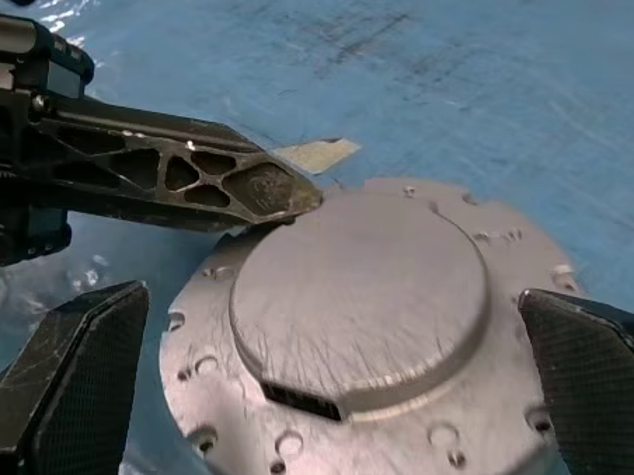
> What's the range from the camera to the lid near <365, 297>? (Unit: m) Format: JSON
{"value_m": 0.116}
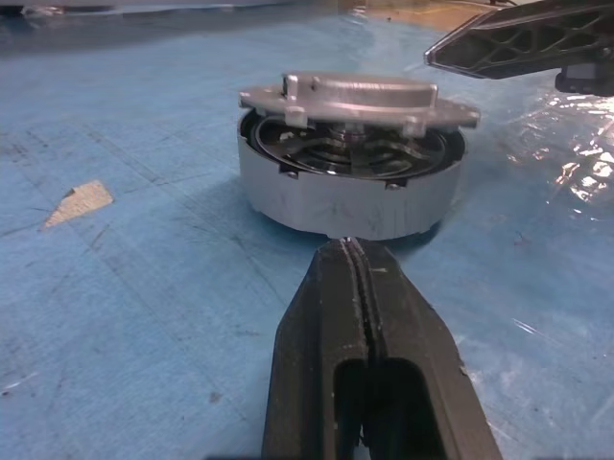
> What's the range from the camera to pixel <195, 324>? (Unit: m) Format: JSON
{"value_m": 0.114}
